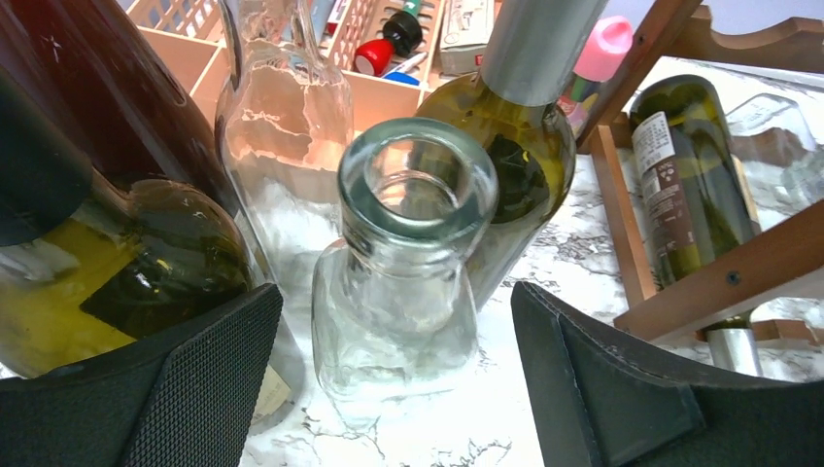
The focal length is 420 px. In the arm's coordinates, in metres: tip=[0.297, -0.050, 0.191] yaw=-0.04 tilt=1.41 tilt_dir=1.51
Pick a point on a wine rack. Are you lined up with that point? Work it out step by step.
Wine rack: pixel (771, 268)
Spot straight below the gripper: (372, 390)
Offset right in the image ≈ 0.195 m
Offset up in the image ≈ 0.035 m
Image right, in the arm's axes = (cos(yaw), sin(yaw)) = (cos(-0.04), sin(-0.04)) = (0.999, -0.040)
Image up, in the arm's axes = (-sin(yaw), cos(yaw)) = (0.040, 0.999)
Move = offset right * image right + offset up * image up = 0.195 * (0.999, -0.040) + 0.035 * (0.040, 0.999) = (0.196, 0.027) m
Target = tip + move = (0.297, -0.050) + (0.196, 0.027) = (0.493, -0.023) m
Distance to move = sqrt(0.196^2 + 0.027^2) = 0.198 m
Lined up (within 0.02 m)? 0.198 >= 0.02, so no
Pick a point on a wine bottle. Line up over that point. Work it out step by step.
Wine bottle: pixel (496, 102)
Spot straight below the gripper: (372, 390)
Offset right in the image ≈ 0.029 m
Offset up in the image ≈ 0.051 m
Image right, in the arm's axes = (cos(yaw), sin(yaw)) = (cos(-0.04), sin(-0.04)) = (0.999, -0.040)
Image up, in the arm's axes = (-sin(yaw), cos(yaw)) = (0.040, 0.999)
Move = offset right * image right + offset up * image up = 0.029 * (0.999, -0.040) + 0.051 * (0.040, 0.999) = (0.031, 0.050) m
Target = tip + move = (0.297, -0.050) + (0.031, 0.050) = (0.328, 0.000) m
Distance to move = sqrt(0.031^2 + 0.050^2) = 0.059 m
Lined up to begin with (within 0.02 m)? 0.059 >= 0.02, so no
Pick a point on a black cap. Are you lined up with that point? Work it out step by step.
Black cap: pixel (44, 164)
Spot straight below the gripper: (372, 390)
Offset right in the image ≈ -0.077 m
Offset up in the image ≈ -0.004 m
Image right, in the arm's axes = (cos(yaw), sin(yaw)) = (cos(-0.04), sin(-0.04)) = (0.999, -0.040)
Image up, in the arm's axes = (-sin(yaw), cos(yaw)) = (0.040, 0.999)
Move = offset right * image right + offset up * image up = -0.077 * (0.999, -0.040) + (-0.004) * (0.040, 0.999) = (-0.077, -0.001) m
Target = tip + move = (0.297, -0.050) + (-0.077, -0.001) = (0.220, -0.051) m
Distance to move = sqrt((-0.077)^2 + (-0.001)^2) = 0.077 m
Lined up (within 0.02 m)? 0.077 >= 0.02, so no
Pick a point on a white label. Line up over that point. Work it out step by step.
White label: pixel (653, 146)
Spot straight below the gripper: (372, 390)
Offset right in the image ≈ 0.232 m
Offset up in the image ≈ 0.194 m
Image right, in the arm's axes = (cos(yaw), sin(yaw)) = (cos(-0.04), sin(-0.04)) = (0.999, -0.040)
Image up, in the arm's axes = (-sin(yaw), cos(yaw)) = (0.040, 0.999)
Move = offset right * image right + offset up * image up = 0.232 * (0.999, -0.040) + 0.194 * (0.040, 0.999) = (0.240, 0.185) m
Target = tip + move = (0.297, -0.050) + (0.240, 0.185) = (0.537, 0.135) m
Distance to move = sqrt(0.240^2 + 0.185^2) = 0.303 m
Lined up to begin with (within 0.02 m)? 0.303 >= 0.02, so no
